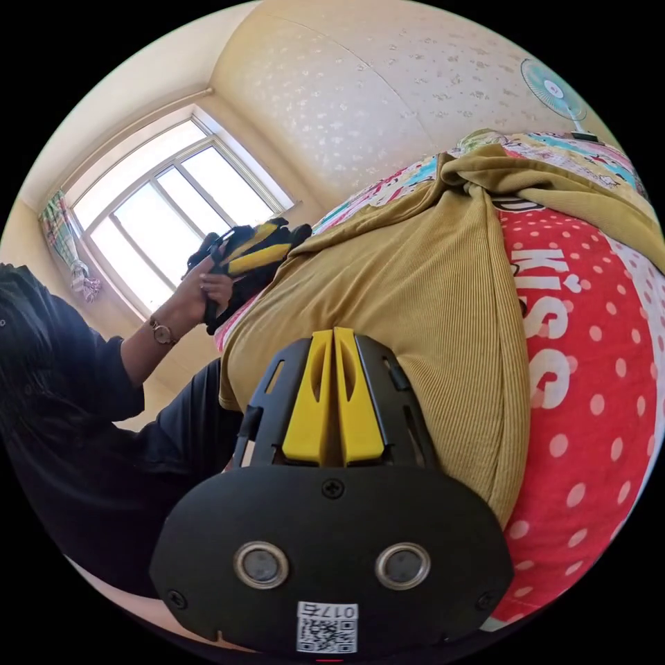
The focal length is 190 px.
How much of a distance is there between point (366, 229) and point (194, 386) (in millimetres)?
521

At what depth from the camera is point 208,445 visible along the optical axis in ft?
1.05

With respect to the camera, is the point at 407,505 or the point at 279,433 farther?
the point at 279,433

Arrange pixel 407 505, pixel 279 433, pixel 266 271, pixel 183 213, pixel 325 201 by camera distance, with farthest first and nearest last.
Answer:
pixel 325 201, pixel 183 213, pixel 266 271, pixel 279 433, pixel 407 505

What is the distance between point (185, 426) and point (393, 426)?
45.6 cm

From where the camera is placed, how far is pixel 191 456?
0.917ft

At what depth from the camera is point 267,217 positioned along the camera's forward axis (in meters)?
1.70

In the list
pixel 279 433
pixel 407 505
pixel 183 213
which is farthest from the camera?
pixel 183 213

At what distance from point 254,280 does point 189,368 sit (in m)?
1.26

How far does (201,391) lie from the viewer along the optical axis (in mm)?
404

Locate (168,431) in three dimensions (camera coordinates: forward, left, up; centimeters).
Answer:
(30.1, 35.3, -20.0)

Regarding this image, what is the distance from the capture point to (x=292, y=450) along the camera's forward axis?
0.06 m

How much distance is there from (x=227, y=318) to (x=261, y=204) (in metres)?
1.66

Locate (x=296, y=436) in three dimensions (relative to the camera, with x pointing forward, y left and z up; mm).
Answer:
(63, 13, -34)

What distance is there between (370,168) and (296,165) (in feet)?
2.65

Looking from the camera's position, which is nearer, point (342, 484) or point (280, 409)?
point (342, 484)

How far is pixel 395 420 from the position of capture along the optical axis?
67mm

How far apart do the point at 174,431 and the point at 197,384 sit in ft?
0.46

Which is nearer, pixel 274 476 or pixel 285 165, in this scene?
pixel 274 476

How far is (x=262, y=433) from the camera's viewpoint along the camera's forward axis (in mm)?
63

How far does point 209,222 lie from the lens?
138.5 cm

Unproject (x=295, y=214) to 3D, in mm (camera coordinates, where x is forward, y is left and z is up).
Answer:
(1598, 354, 1162)

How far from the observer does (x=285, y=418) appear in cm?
6.9
